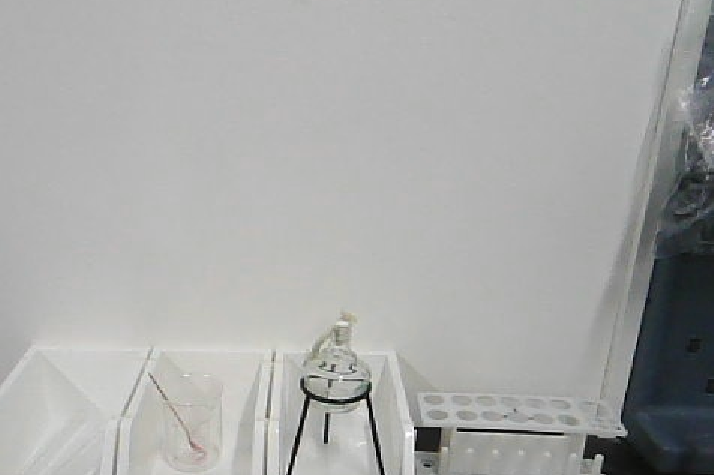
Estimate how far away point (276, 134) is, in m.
0.840
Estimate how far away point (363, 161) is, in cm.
84.9
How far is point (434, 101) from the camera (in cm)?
82.1
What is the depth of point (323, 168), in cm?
85.5
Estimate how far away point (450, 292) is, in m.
0.905
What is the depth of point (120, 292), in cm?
92.4
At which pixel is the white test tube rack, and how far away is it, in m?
(507, 453), 0.864 m
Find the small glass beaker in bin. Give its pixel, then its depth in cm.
(195, 402), 96.3 cm
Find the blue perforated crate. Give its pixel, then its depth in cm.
(695, 403), 93.0 cm
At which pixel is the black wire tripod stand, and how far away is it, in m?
(366, 397), 0.959 m
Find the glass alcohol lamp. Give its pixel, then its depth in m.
(333, 382), 0.832 m
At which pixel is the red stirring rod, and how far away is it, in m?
(198, 447), 0.921 m
